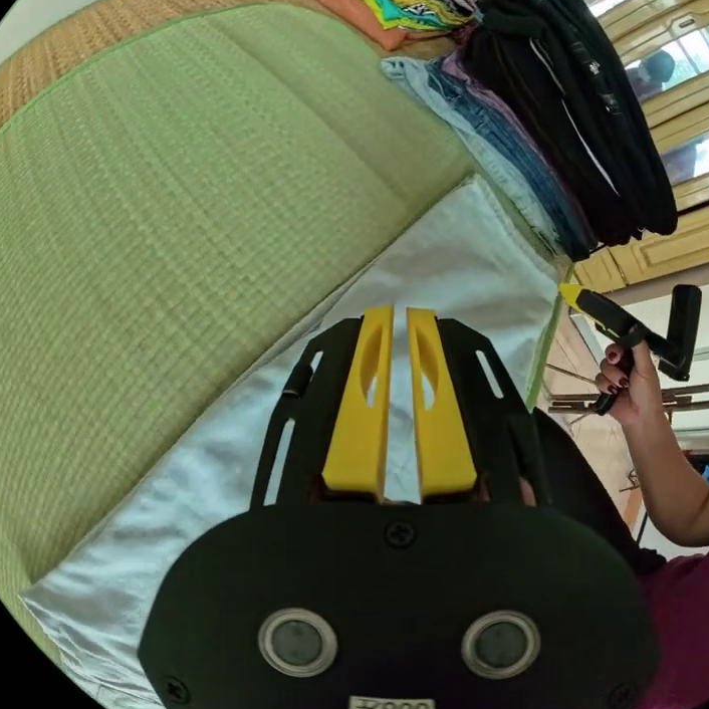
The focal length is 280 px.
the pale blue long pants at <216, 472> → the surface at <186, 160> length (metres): 0.35
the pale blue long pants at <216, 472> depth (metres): 0.24
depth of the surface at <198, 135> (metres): 0.27
